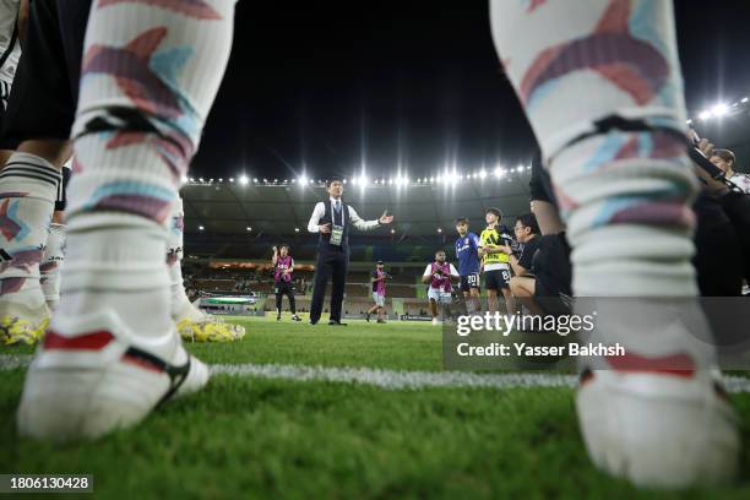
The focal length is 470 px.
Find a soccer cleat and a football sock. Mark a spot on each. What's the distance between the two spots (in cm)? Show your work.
Soccer cleat: pixel (101, 378), depth: about 45.9 cm
Football sock: pixel (175, 266), depth: about 113.9 cm
Offset across the image: about 22.9 cm
Depth offset = 113.9 - 45.9 = 68.0 cm
Total distance = sqrt(offset across the image^2 + depth offset^2) = sqrt(22.9^2 + 68.0^2) = 71.8 cm
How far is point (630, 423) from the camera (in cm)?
40.3
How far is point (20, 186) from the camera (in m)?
0.952
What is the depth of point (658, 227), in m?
0.417
